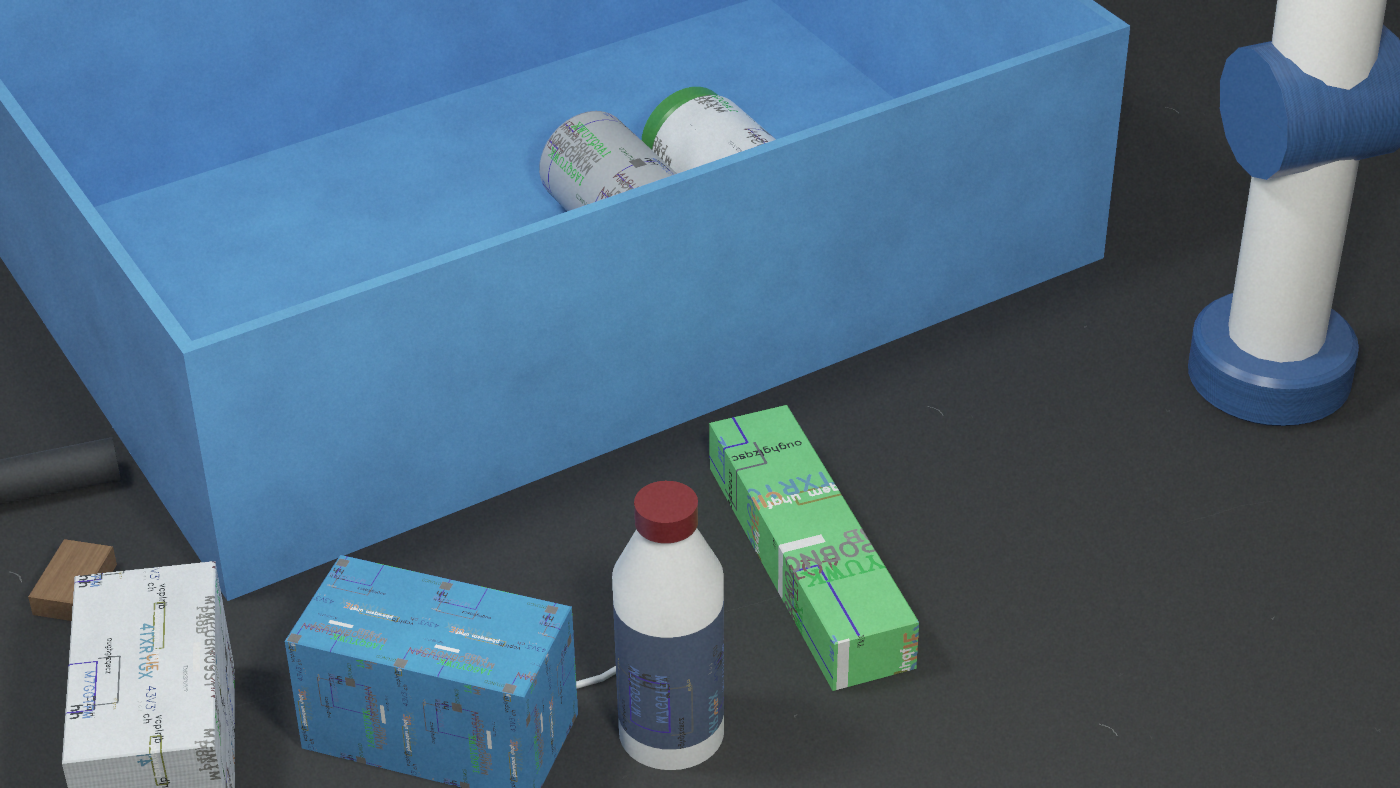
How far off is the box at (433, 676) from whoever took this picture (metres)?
Close to 1.18 metres.
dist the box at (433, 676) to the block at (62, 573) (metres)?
approx 0.27 metres
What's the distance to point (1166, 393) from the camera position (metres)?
The camera is 1.47 metres from point (1166, 393).
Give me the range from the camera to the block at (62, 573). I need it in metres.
Around 1.33 metres.
